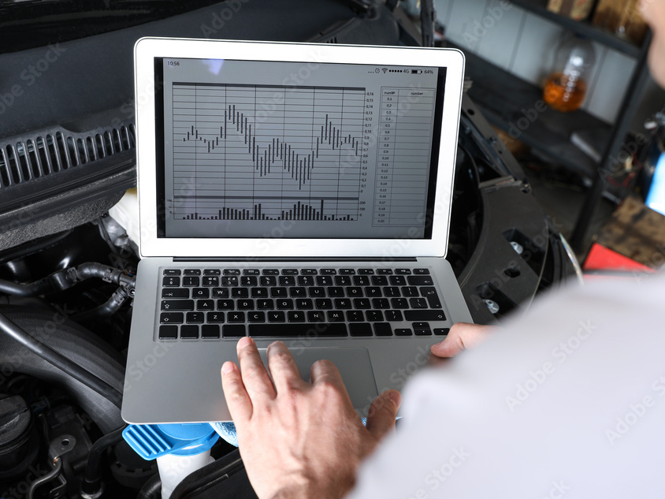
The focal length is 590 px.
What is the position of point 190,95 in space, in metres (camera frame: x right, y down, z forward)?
(-0.19, -0.20, 0.78)

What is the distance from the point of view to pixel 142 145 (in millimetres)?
781

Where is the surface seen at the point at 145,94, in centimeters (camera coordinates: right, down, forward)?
(-24, -20, 77)

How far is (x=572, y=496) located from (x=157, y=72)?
0.67m

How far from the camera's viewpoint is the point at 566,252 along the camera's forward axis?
98cm

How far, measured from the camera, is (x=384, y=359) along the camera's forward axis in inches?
29.3

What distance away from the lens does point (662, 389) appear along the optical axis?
34cm

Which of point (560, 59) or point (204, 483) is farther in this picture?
point (560, 59)

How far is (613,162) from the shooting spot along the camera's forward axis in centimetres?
222

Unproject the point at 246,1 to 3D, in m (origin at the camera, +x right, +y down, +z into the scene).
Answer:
(-0.14, -0.41, 0.97)

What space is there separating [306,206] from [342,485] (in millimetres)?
444

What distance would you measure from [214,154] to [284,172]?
0.32 feet

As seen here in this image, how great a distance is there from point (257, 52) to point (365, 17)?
0.41 m

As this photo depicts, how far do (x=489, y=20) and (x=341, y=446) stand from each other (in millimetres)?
2703

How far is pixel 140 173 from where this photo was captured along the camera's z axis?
79 centimetres

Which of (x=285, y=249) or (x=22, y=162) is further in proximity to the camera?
(x=285, y=249)

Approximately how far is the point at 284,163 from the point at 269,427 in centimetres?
40

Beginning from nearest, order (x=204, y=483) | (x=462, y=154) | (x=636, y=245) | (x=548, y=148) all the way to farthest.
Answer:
(x=204, y=483) → (x=462, y=154) → (x=636, y=245) → (x=548, y=148)

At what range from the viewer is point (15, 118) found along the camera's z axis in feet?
2.31

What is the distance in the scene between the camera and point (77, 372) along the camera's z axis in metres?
0.71

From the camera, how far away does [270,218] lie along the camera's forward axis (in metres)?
0.85

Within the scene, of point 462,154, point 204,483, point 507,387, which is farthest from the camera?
point 462,154

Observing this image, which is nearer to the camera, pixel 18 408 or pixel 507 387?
pixel 507 387
